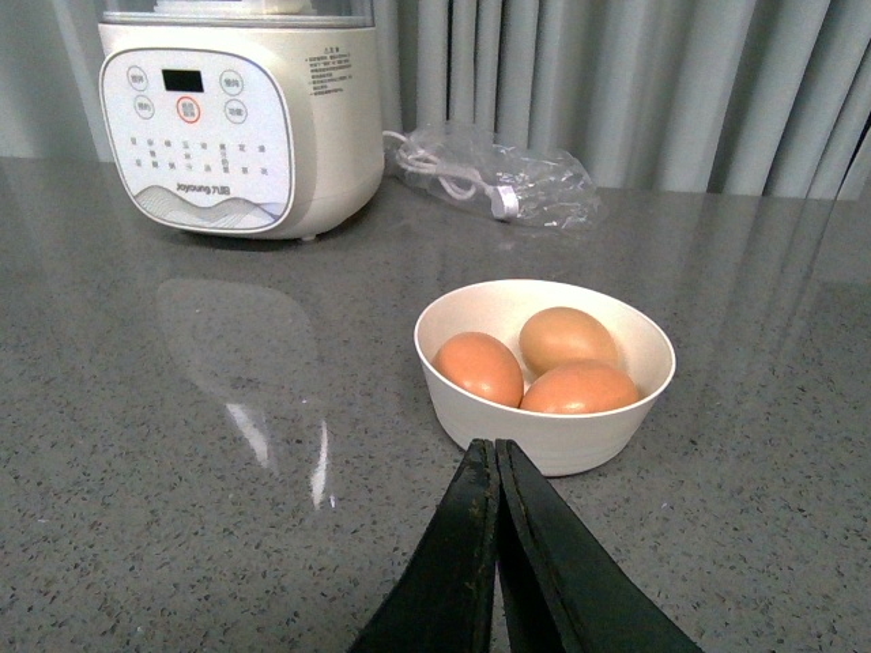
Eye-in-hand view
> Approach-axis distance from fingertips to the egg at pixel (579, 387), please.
11 centimeters
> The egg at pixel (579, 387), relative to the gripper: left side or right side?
Right
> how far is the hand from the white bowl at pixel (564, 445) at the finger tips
12 centimeters
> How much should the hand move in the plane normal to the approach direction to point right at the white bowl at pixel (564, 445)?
Right by 4 centimeters, then down by 8 centimeters
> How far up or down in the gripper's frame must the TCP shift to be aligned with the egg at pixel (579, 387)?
Down by 6 centimeters
